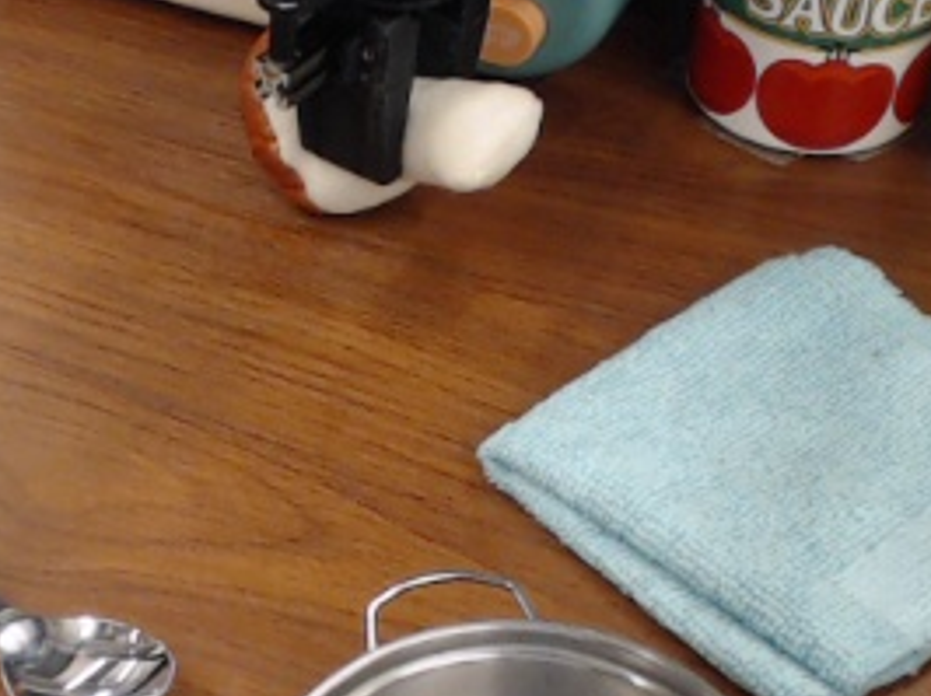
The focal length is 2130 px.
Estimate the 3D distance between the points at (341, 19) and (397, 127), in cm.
3.6
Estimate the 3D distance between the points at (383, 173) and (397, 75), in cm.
2.9
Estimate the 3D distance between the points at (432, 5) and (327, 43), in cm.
4.8
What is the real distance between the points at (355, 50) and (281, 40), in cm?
2.4
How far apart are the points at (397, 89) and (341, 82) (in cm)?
1.4
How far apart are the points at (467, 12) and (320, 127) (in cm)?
4.6
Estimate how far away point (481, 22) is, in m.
0.532
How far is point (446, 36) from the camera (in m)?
0.535
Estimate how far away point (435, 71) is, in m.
0.544
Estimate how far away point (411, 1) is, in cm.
51.6
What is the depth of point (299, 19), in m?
0.473
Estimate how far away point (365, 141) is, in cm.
51.6
